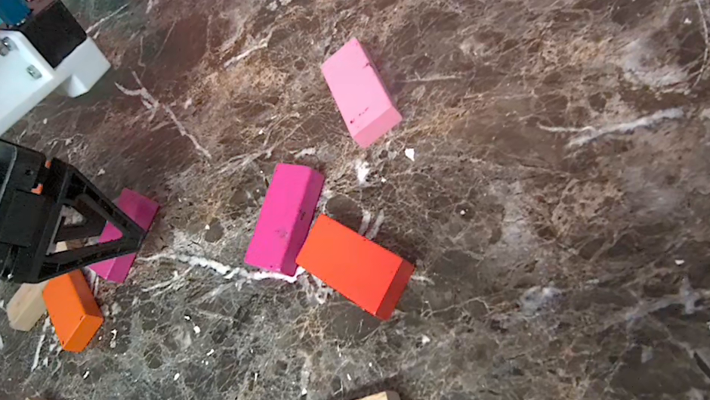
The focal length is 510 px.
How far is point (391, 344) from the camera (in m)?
0.254
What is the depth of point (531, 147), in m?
0.251
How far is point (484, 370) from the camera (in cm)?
22.9
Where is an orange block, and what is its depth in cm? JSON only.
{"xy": [359, 267], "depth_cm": 26.1}
